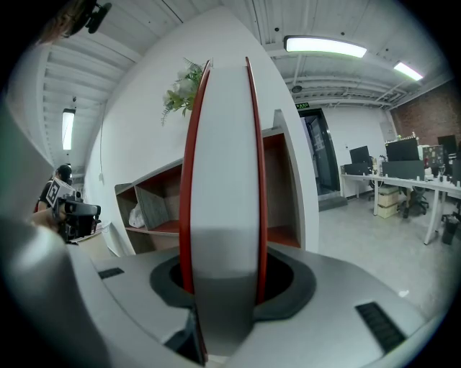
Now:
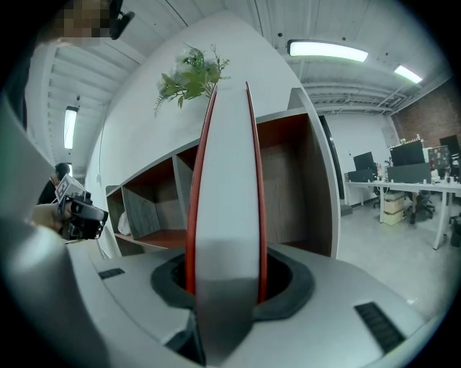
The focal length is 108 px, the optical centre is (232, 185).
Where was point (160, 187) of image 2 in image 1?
[168, 184]
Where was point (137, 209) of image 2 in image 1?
[149, 204]
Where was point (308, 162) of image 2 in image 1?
[286, 166]
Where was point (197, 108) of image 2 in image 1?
hidden
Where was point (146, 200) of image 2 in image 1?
[156, 196]
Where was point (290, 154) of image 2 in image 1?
[276, 157]
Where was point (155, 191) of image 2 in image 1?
[163, 188]
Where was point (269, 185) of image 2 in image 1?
hidden
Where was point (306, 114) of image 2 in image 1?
[282, 134]
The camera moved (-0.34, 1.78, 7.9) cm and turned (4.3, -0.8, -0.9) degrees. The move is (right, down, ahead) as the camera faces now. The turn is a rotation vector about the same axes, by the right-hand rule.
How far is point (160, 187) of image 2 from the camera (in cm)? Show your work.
Same point in image 1: (168, 184)
Lens distortion: too large to triangulate
Estimated depth ≈ 40.1 cm
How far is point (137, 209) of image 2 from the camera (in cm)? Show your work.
Same point in image 1: (149, 204)
Lens distortion: too large to triangulate
Estimated depth ≈ 34.0 cm
